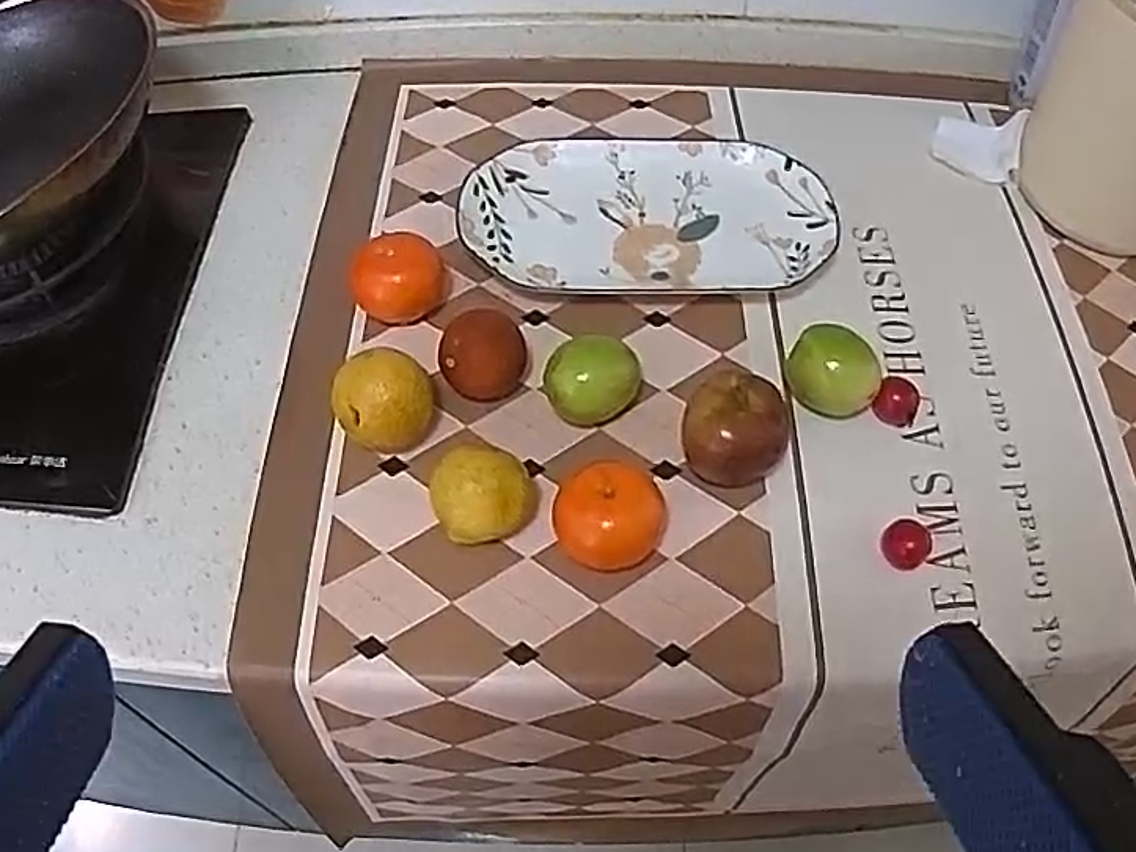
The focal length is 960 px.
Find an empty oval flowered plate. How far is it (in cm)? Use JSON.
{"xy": [648, 214], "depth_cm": 70.4}
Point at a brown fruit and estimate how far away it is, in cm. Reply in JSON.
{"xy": [483, 356], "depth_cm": 58.5}
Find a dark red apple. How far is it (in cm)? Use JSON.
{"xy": [734, 426], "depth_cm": 53.7}
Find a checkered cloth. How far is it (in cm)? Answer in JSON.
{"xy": [544, 695], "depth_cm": 49.6}
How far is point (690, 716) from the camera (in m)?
0.508
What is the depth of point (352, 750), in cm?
55.6
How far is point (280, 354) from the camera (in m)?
0.646
